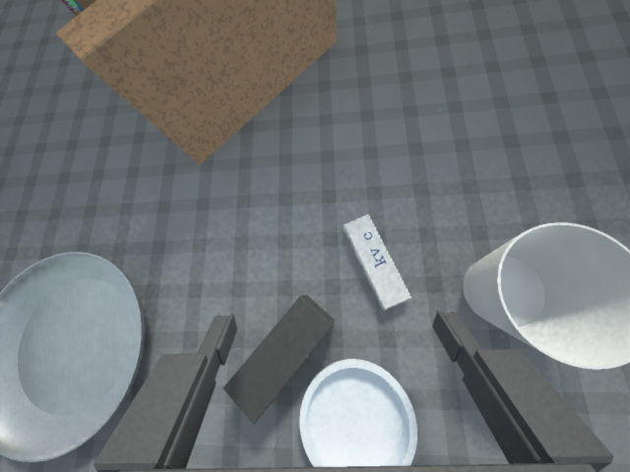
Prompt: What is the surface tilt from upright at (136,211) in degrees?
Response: 90

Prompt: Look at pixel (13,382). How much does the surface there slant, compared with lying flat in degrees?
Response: 20

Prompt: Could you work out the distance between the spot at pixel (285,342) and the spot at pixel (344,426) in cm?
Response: 7.1

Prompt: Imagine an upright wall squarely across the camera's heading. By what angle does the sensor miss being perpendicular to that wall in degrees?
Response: 14

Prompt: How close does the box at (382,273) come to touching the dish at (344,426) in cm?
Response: 3.5

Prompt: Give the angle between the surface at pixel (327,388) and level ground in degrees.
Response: 0

